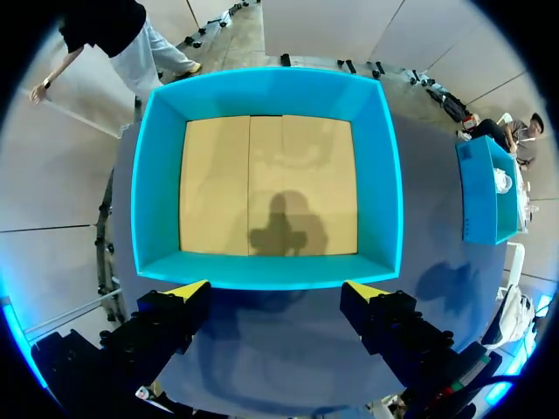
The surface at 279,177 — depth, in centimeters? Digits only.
33.8

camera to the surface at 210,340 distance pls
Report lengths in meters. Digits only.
0.342

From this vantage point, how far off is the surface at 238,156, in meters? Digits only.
0.337

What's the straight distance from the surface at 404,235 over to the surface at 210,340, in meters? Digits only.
0.515

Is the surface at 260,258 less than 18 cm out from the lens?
nope

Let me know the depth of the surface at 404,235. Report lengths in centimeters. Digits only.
34.5

